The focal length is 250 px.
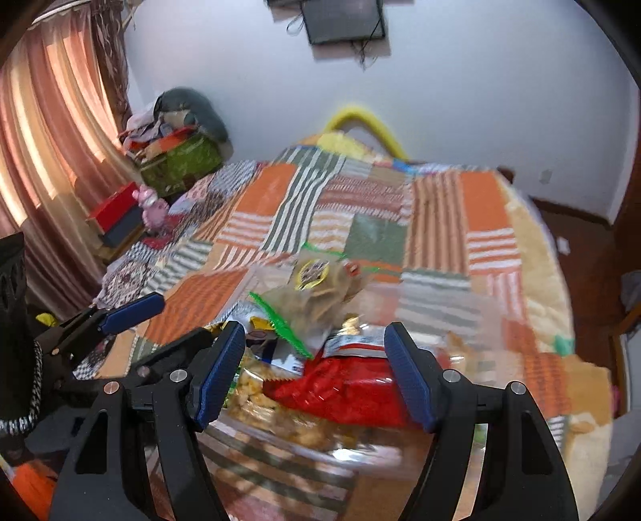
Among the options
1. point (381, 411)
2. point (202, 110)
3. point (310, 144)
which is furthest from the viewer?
point (202, 110)

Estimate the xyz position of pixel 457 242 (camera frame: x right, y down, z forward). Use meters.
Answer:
(0.272, -0.045, 0.410)

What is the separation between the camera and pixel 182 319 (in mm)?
325

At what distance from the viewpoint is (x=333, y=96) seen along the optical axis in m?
1.154

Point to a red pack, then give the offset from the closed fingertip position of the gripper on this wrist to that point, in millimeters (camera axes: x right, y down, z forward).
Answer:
(353, 389), offset (20, 30, -8)

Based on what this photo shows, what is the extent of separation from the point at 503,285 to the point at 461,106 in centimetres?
118.9

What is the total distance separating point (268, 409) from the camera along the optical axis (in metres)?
0.149

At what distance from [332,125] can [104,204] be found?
50.33 inches

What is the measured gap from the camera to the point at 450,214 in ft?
1.485

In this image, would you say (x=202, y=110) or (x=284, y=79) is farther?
(x=202, y=110)

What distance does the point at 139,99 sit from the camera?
134.1 centimetres

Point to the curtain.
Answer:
[44,160]

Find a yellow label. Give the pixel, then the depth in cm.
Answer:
(317, 281), 19.0 cm

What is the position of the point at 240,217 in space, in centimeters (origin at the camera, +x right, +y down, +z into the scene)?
(-17.8, -11.7, 57.6)

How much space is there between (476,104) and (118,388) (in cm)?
155.6

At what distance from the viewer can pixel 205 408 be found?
61 millimetres

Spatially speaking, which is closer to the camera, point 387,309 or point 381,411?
point 381,411

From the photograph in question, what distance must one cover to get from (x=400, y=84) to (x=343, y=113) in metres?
0.374

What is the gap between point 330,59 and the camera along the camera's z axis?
98.2 centimetres

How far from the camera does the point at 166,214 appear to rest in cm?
94.6
